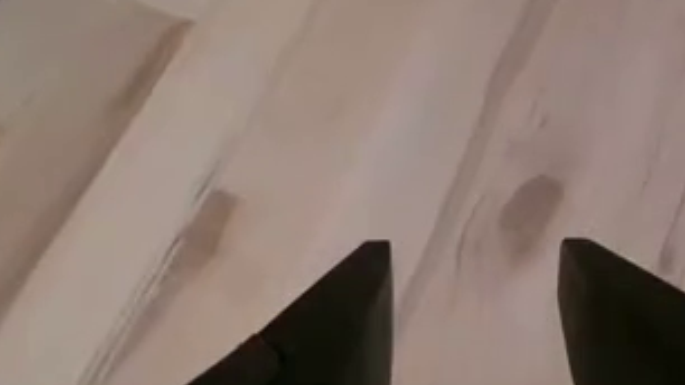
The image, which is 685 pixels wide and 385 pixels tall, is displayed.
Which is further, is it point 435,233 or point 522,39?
point 522,39

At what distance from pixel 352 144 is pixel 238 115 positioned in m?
0.05

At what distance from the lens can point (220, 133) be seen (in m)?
0.29

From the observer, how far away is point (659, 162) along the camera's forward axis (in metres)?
0.26

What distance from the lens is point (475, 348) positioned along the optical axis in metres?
0.25

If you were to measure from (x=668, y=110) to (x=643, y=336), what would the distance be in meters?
0.22

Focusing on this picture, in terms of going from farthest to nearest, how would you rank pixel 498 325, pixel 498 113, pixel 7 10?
pixel 7 10 → pixel 498 113 → pixel 498 325

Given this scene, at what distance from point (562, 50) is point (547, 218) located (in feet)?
0.23

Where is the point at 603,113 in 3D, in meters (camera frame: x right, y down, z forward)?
(0.100, -0.030, 0.268)

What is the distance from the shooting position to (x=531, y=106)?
0.895 ft

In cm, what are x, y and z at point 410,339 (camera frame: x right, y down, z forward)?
(2.4, 5.0, 25.1)

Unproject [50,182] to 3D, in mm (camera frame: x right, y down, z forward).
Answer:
(-111, -4, 291)

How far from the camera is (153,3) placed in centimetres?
31.3

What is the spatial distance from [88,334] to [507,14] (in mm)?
199

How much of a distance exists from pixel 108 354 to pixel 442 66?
16.2 centimetres

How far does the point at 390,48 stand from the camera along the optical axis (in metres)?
0.29

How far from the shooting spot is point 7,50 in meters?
0.32

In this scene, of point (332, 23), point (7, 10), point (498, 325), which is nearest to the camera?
point (498, 325)

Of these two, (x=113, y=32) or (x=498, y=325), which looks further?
(x=113, y=32)

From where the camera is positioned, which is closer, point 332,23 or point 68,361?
point 68,361

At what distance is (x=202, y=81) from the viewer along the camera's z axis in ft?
0.97

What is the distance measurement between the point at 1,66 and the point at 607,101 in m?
0.25

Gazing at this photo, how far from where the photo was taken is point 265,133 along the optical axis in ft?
0.94
